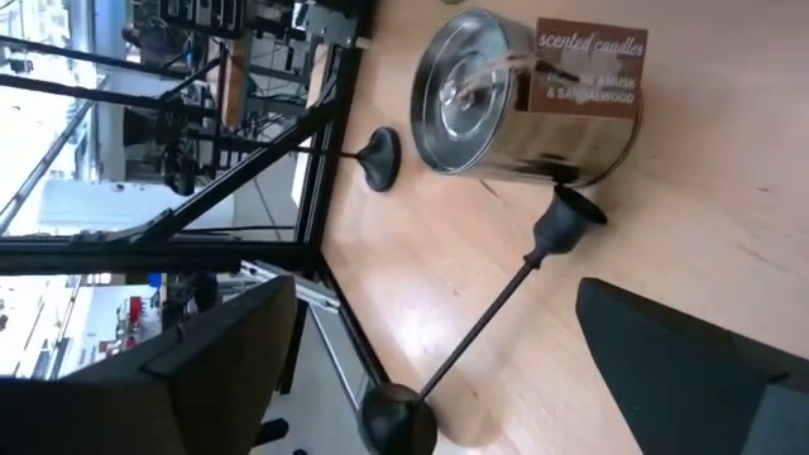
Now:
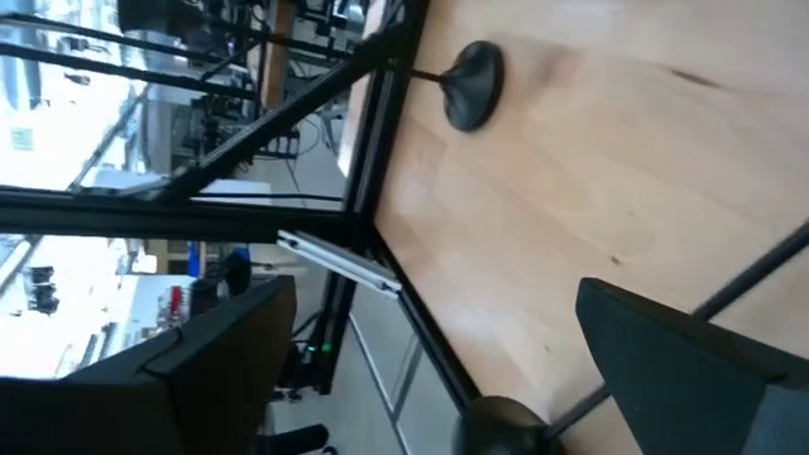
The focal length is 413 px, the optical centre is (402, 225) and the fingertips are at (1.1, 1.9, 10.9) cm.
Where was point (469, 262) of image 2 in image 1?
[383, 287]
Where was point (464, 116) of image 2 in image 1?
[376, 181]
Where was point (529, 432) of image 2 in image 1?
[403, 404]
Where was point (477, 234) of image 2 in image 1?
[387, 267]
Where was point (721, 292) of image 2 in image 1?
[486, 317]
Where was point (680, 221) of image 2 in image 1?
[482, 272]
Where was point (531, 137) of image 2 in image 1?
[416, 203]
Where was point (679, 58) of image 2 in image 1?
[485, 175]
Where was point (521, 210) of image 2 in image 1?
[411, 253]
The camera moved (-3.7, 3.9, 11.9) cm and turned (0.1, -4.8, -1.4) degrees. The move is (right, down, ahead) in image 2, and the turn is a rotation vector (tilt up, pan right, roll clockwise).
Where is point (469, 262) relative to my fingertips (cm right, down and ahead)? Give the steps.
Same point in image 1: (383, 287)
Lens distortion: small
Without the rotation = (383, 287) rotated by (-0.1, 4.8, 1.4) degrees = (416, 288)
Shift in x = 416 - 469 = -53 px
Pixels from centre = 416 - 402 = 14 px
Depth = (focal length * move right - pixels from centre * move ahead) / shift = (413 * (-3.7) - 14 * 11.9) / (-53) = (-1528.1 - 166.6) / (-53) = -1694.7 / (-53) = 32.0 cm
Right of the camera = (x - centre x) * depth / focal length = (469 - 402) * 32.0 / 413 = 5.2 cm
Down from the camera = (y - centre y) * depth / focal length = (262 - 225) * 32.0 / 413 = 2.9 cm
Offset = (right, down, depth) - fingertips = (5.2, 2.9, 32.0) - (1.1, 1.9, 10.9) = (4.1, 1.0, 21.1) cm
Between the fingers? no
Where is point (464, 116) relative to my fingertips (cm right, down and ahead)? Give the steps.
Same point in image 1: (376, 181)
Lens distortion: small
Without the rotation = (376, 181) rotated by (-0.1, 4.8, 1.4) degrees = (412, 182)
Shift in y = 182 - 116 = 66 px
Pixels from centre = 182 - 225 = -43 px
Depth = (focal length * move down - pixels from centre * move ahead) / shift = (413 * 3.9 - (-43) * 11.9) / 66 = (1610.7 - (-511.7)) / 66 = 2122.4 / 66 = 32.2 cm
Right of the camera = (x - centre x) * depth / focal length = (464 - 402) * 32.2 / 413 = 4.8 cm
Down from the camera = (y - centre y) * depth / focal length = (116 - 225) * 32.2 / 413 = -8.5 cm
Offset = (right, down, depth) - fingertips = (4.8, -8.5, 32.2) - (1.1, 1.9, 10.9) = (3.7, -10.4, 21.3) cm
Between the fingers? no
